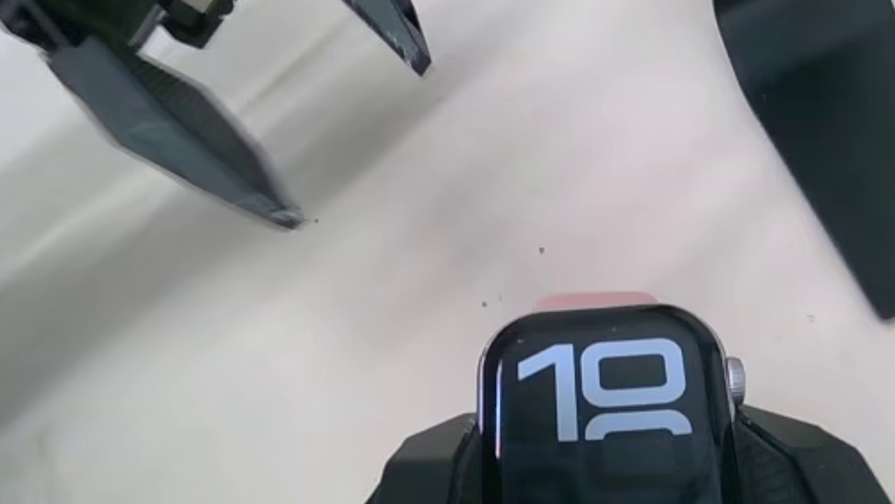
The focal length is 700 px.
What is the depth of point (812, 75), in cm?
21.3
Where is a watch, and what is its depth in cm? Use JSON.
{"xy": [605, 405], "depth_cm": 9.1}
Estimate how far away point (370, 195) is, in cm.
25.9
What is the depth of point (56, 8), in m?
0.133
